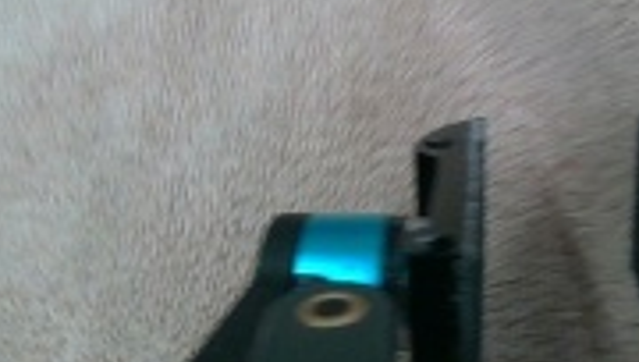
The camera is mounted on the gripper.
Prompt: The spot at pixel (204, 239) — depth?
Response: 14.2 centimeters, roughly.

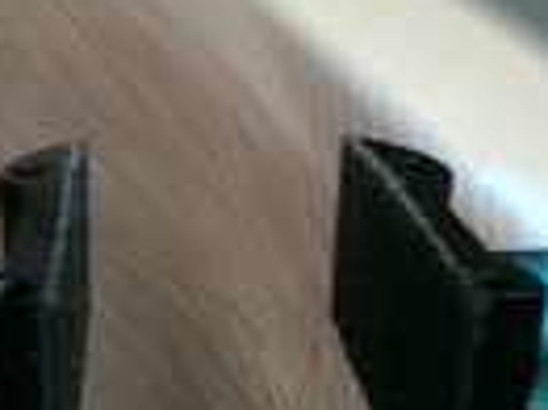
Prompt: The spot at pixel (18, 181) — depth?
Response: 9.9 centimeters, roughly.

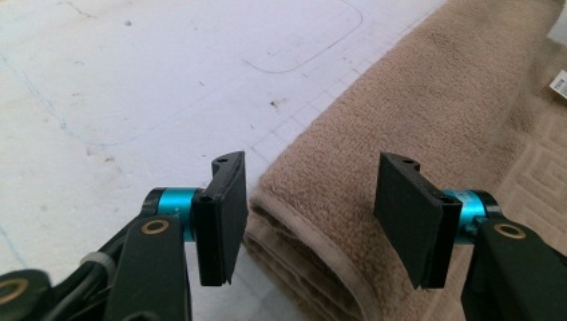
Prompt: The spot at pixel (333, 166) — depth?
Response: 12.7 centimeters, roughly.

